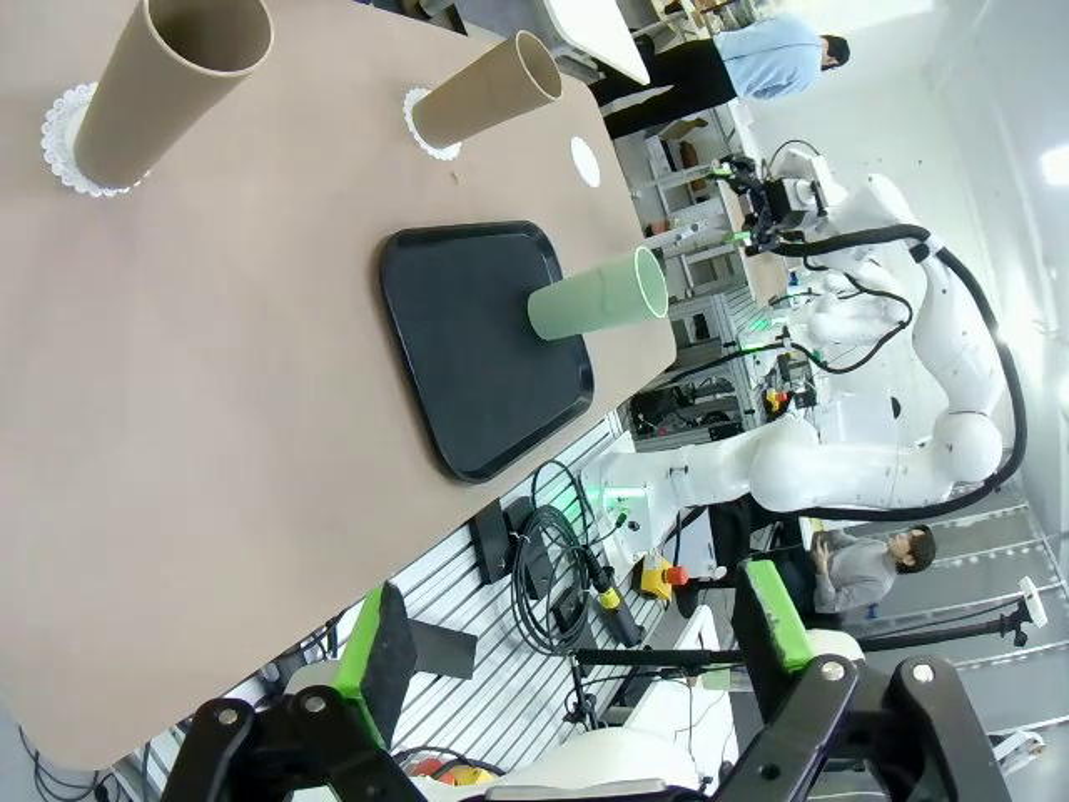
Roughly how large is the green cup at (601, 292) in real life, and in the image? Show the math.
Actual size ~ 17.0 cm
Edges: (528, 307), (663, 280)
Size in the image = sqrt((663 - 528)**2 + (307 - 280)**2) = 138 px
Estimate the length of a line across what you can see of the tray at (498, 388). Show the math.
Actual size ~ 26.6 cm
Edges: (452, 226), (526, 452)
Size in the image = sqrt((526 - 452)**2 + (452 - 226)**2) = 238 px
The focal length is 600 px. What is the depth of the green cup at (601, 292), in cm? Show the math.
Depth = focal length * actual size / size in the image = 600 * 17.0 / 138 = 73.9 cm
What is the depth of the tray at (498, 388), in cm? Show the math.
Depth = focal length * actual size / size in the image = 600 * 26.6 / 238 = 67.1 cm
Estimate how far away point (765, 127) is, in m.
4.404
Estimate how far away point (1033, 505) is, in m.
3.734
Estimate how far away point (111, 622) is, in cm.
29.5
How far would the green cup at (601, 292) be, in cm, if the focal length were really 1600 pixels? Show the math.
Depth = focal length * actual size / size in the image = 1600 * 17.0 / 138 = 197.1 cm
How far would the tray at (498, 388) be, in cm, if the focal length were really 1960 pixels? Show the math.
Depth = focal length * actual size / size in the image = 1960 * 26.6 / 238 = 219.1 cm
